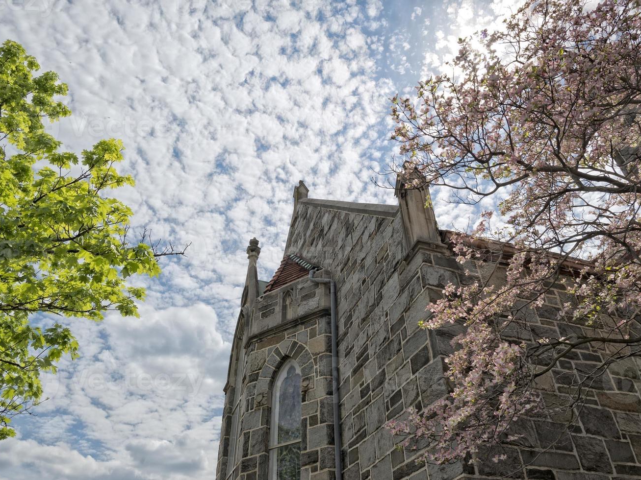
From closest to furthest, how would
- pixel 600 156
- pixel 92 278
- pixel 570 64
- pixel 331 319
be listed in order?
pixel 570 64, pixel 600 156, pixel 92 278, pixel 331 319

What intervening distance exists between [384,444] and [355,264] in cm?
389

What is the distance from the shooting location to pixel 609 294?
19.8 ft

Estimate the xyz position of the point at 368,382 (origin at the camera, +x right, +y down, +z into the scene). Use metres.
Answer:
(0.77, 2.30, 7.40)

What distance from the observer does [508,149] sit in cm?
528

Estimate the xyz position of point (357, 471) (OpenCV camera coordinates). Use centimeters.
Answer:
(56, 352, 699)

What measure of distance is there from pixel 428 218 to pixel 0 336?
21.6 feet

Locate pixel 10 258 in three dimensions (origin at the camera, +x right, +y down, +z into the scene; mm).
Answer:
(-3463, 206, 5153)

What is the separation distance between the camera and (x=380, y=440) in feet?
21.4

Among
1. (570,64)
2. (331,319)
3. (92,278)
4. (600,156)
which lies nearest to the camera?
(570,64)

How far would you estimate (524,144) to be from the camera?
214 inches

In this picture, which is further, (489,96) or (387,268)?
(387,268)

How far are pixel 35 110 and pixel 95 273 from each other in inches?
156

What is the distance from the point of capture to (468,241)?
6.51m

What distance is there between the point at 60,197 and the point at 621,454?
8.22 m

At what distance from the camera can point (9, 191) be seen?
6292 millimetres

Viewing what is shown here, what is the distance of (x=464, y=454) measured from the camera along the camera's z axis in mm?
4674

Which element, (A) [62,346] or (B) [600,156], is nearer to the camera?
(B) [600,156]

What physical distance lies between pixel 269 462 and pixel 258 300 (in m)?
3.55

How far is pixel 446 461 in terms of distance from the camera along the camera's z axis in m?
4.97

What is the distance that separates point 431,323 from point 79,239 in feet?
16.1

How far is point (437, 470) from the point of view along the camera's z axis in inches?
201

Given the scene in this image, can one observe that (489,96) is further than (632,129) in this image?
No
